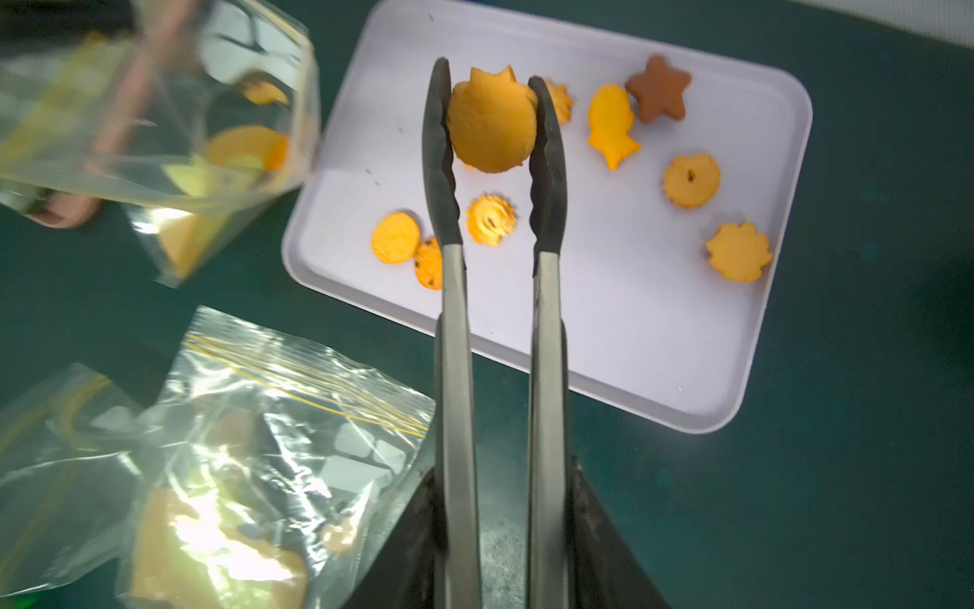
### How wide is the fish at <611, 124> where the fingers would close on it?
The span of the fish at <611, 124> from edge to edge is 3.5 cm.

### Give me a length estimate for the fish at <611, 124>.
The true length of the fish at <611, 124>, not its pixel size, is 6.2 cm.

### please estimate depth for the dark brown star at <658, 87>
The z-distance from the camera to the dark brown star at <658, 87> is 27.0 cm.

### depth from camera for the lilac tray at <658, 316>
The lilac tray at <658, 316> sits 26.1 cm from the camera.

